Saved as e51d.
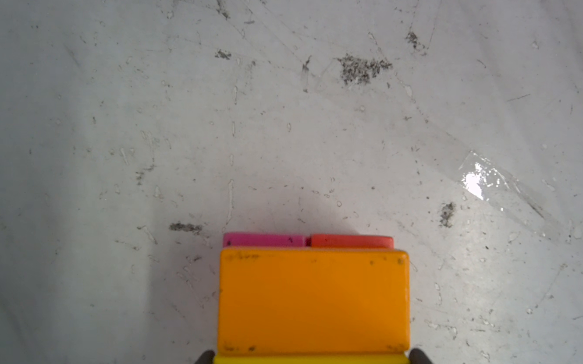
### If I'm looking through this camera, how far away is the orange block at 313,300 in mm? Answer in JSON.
{"result_mm": 86}

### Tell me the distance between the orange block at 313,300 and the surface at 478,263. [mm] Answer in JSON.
{"result_mm": 107}

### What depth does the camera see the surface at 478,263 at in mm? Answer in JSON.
{"result_mm": 144}

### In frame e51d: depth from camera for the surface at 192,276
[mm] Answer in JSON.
{"result_mm": 146}

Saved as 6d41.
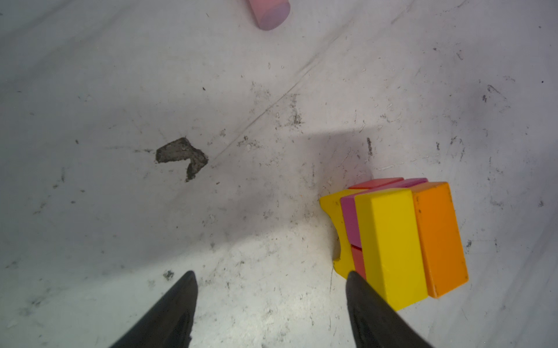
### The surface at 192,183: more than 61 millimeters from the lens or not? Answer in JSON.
{"result": true}

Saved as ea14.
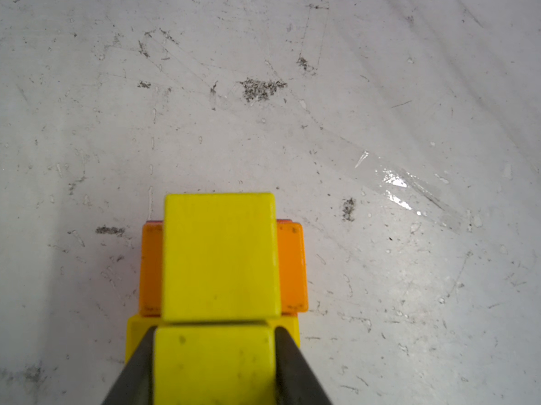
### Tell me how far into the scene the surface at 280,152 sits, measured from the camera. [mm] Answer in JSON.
{"result_mm": 182}

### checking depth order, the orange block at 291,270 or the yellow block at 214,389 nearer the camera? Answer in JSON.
{"result": "yellow block"}

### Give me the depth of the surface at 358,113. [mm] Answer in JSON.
{"result_mm": 195}

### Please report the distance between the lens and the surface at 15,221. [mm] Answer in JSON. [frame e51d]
{"result_mm": 150}

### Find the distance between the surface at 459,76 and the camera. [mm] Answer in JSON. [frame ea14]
{"result_mm": 212}

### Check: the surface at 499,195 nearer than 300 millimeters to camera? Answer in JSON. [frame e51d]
{"result": true}

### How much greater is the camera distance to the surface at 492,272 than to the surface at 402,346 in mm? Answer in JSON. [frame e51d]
{"result_mm": 59}

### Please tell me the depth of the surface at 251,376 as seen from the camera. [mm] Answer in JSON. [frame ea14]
{"result_mm": 77}

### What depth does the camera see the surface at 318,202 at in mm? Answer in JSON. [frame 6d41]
{"result_mm": 159}

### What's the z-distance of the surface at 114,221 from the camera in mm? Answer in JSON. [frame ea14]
{"result_mm": 159}

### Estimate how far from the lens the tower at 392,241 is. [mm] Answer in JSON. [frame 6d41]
{"result_mm": 105}

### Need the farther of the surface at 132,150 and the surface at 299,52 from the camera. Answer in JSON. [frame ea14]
{"result": "surface at 299,52"}

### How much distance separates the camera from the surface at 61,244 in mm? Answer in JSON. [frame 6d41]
{"result_mm": 114}

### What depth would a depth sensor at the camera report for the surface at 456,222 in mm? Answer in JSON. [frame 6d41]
{"result_mm": 117}

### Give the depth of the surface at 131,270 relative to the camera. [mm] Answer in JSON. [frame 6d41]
{"result_mm": 122}

